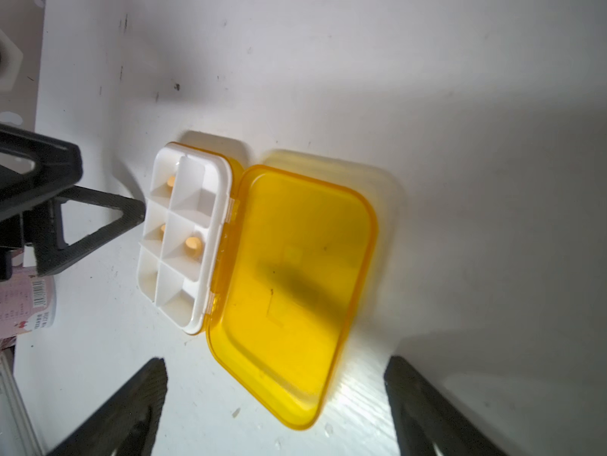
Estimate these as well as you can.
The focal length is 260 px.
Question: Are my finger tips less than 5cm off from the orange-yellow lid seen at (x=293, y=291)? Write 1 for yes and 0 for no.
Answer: 1

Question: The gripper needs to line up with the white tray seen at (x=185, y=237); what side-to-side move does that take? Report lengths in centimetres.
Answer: left by 5cm

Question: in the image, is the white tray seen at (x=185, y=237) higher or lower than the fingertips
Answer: higher

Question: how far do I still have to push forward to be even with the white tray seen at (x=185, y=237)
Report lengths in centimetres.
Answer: 7cm

